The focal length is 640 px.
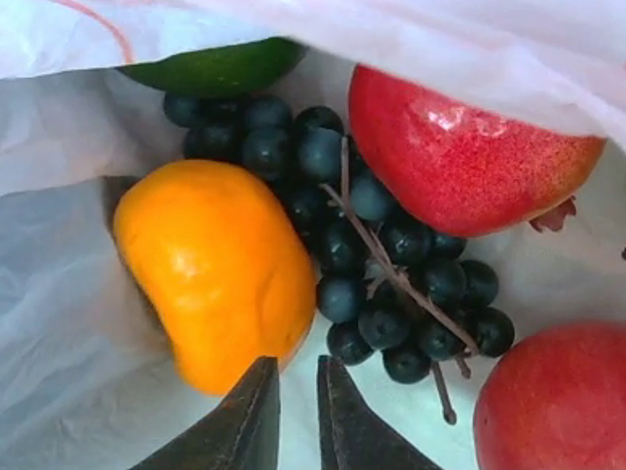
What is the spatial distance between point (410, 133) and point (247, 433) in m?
0.102

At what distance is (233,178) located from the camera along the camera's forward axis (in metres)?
0.211

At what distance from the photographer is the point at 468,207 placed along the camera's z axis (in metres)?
0.172

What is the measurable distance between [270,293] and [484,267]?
74mm

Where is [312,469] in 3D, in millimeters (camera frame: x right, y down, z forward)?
(0, 110, 290)

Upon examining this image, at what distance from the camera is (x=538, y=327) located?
0.220 metres

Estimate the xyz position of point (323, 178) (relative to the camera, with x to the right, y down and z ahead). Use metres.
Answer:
(0.004, -0.019, 0.216)

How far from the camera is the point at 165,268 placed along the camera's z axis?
20.1cm

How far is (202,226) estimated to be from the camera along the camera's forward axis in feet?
0.657

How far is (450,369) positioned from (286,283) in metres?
0.068

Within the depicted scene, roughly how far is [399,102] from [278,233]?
0.063m

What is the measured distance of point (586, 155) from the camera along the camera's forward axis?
16.7cm

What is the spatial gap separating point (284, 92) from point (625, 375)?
15.4 centimetres

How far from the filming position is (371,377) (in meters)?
0.251

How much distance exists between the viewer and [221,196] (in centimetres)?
20.6

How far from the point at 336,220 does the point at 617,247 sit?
0.096 m

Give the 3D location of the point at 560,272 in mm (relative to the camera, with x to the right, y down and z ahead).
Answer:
(87, 13, 220)

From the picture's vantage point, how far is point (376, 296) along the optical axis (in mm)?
223
